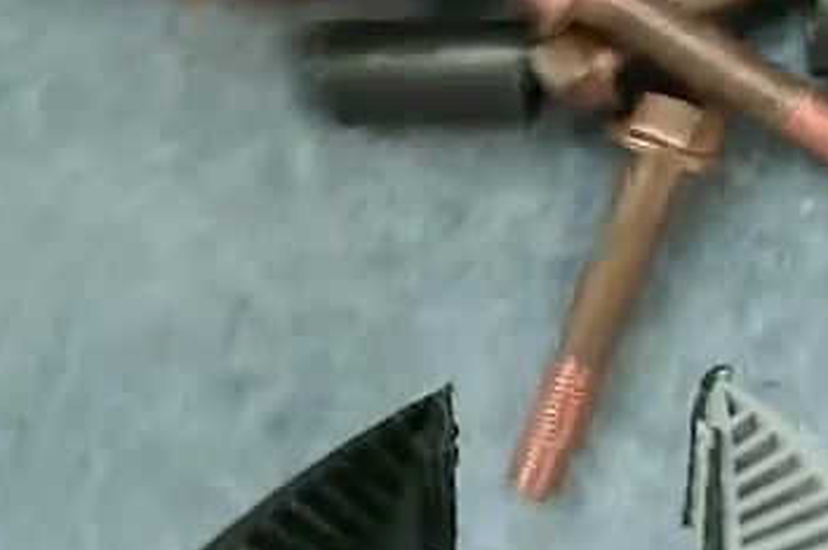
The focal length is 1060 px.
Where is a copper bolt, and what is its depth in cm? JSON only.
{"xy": [671, 137], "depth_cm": 16.5}
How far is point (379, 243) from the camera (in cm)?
19.1
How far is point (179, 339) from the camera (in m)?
0.201
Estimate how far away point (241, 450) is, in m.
0.202
